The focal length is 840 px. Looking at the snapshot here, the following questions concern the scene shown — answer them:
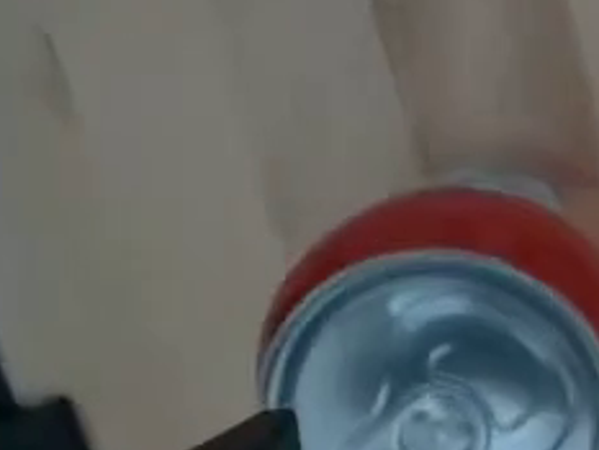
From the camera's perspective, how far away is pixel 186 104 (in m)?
0.255

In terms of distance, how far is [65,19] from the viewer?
10.35 inches

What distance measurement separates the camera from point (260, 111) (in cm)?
24.8

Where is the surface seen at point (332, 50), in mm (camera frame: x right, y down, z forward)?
(10, -48, 238)

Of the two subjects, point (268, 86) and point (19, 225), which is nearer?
point (268, 86)

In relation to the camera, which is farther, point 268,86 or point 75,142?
point 75,142

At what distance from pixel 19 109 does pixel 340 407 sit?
187 mm

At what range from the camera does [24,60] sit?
270mm

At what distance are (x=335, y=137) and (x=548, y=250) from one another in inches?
5.33

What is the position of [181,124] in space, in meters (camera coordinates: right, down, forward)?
(-0.032, -0.028, 0.257)

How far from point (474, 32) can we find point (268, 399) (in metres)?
0.138

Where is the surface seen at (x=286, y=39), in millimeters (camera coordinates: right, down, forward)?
(-2, -51, 242)

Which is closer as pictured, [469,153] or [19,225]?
[469,153]

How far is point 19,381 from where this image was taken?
292mm

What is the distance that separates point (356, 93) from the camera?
0.238 m

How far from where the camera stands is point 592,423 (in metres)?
0.108

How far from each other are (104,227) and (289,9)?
0.088 meters

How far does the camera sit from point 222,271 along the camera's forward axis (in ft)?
0.856

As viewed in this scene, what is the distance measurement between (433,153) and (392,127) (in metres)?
0.013

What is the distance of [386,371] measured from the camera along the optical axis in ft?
0.376

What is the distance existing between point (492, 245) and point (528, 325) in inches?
0.46
